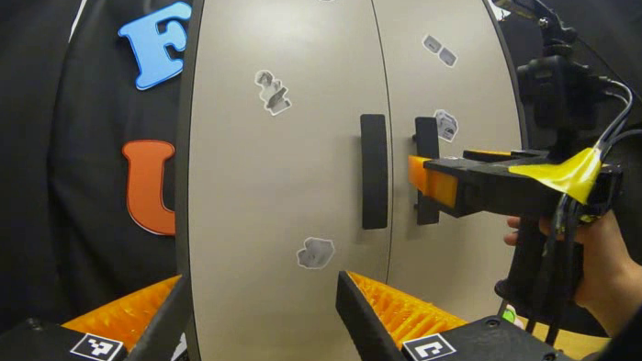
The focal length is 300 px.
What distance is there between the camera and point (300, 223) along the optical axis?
332mm

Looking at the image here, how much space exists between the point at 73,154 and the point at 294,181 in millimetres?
637

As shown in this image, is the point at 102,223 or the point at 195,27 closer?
the point at 195,27

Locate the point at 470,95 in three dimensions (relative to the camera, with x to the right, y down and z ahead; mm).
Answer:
(221, -130, 368)

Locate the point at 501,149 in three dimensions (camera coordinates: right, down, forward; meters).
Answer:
(0.274, -0.043, 0.380)

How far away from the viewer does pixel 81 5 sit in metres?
0.526

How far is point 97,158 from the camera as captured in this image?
59.3 centimetres

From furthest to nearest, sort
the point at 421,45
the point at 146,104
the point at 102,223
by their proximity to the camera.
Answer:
the point at 146,104
the point at 102,223
the point at 421,45

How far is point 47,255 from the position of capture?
0.457 m

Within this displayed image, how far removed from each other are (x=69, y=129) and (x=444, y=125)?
831 millimetres

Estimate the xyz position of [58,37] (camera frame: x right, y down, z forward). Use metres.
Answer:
(-0.691, -0.422, 0.453)

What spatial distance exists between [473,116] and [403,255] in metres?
0.234

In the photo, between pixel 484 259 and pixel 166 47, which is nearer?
pixel 484 259

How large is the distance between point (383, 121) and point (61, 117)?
2.536ft

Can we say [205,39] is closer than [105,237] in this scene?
Yes

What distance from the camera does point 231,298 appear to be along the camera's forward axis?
12.45 inches

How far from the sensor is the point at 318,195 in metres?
0.335

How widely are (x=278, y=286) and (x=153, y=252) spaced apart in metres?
0.503

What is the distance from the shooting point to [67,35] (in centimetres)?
48.6

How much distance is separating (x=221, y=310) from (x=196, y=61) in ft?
1.137

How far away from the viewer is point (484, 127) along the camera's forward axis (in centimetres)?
37.3

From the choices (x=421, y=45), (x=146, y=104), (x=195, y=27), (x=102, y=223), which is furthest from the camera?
(x=146, y=104)

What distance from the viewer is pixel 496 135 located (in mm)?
377
